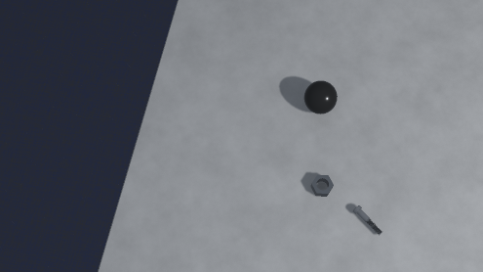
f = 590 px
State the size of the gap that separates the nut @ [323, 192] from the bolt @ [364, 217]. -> Approximately 1.9 in
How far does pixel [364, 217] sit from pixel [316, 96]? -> Approximately 8.5 in
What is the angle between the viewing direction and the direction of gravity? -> Approximately 22°
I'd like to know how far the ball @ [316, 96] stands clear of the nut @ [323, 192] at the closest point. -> Approximately 4.2 in
